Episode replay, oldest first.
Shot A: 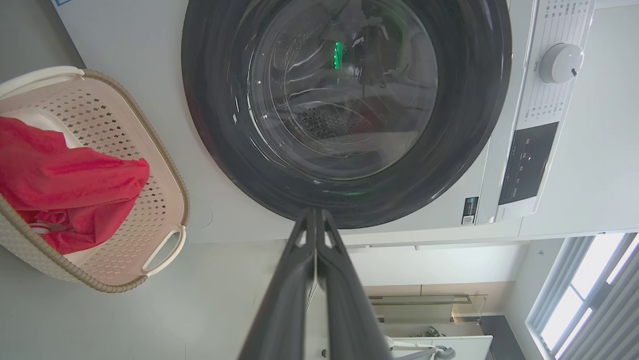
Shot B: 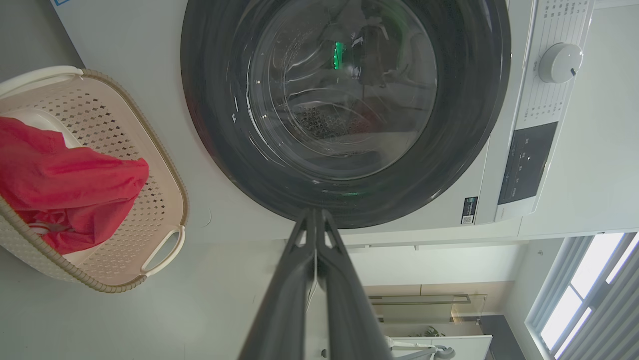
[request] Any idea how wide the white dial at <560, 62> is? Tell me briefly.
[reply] Best guess: 5.3 centimeters.
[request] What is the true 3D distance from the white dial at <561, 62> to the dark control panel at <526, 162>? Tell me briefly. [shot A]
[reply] About 15.2 centimeters apart.
